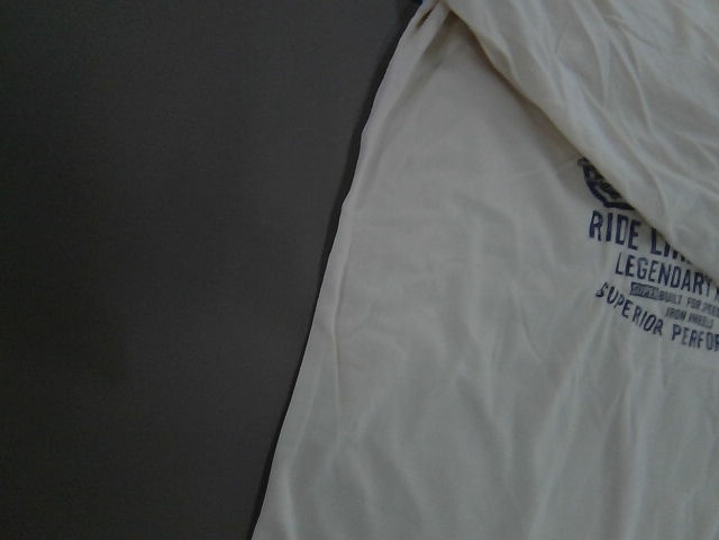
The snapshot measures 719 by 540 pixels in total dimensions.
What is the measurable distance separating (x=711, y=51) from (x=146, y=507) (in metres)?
0.380

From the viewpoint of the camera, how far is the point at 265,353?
0.771ft

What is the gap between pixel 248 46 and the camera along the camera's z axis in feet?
0.781

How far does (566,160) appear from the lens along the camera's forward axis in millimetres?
277

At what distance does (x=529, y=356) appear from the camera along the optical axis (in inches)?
10.51

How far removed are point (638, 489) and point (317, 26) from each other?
29.2 centimetres

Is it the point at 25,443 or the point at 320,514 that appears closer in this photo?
the point at 25,443

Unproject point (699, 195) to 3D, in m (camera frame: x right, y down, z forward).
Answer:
(0.188, -0.043, 0.288)

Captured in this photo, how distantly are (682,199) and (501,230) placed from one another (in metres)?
0.108

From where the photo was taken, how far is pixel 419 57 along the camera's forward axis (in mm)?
256

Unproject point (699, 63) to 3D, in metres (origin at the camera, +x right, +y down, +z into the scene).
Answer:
(0.194, -0.120, 0.297)

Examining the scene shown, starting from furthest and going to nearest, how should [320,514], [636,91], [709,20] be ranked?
[709,20] > [636,91] > [320,514]

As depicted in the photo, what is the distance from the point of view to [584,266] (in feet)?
0.910

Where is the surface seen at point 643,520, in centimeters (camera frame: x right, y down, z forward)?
(15.3, 13.4, 28.2)

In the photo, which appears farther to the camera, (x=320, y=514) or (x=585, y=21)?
(x=585, y=21)

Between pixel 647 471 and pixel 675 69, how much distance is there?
8.83 inches

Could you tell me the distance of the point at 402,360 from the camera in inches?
9.81

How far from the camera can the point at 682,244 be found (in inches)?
11.31

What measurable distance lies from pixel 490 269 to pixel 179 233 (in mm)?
149

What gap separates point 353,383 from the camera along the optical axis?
0.243 meters

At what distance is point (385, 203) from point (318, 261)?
0.043 m

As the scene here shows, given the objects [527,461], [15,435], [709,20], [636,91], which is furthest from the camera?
[709,20]

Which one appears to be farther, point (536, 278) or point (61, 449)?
point (536, 278)
